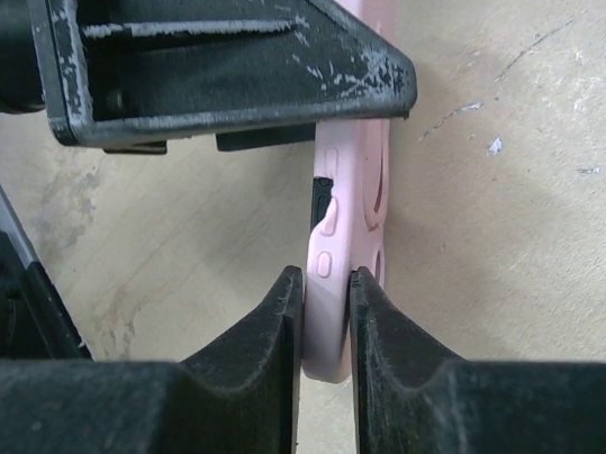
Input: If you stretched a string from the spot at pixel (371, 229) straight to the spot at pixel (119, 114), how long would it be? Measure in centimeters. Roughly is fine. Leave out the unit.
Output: 9
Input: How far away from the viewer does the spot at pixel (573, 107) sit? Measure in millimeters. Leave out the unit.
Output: 177
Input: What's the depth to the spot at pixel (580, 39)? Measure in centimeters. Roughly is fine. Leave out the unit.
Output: 18
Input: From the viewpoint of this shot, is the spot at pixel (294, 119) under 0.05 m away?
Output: no
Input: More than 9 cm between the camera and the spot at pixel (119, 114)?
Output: yes
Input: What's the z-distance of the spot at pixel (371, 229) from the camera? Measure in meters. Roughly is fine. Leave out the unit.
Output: 0.17
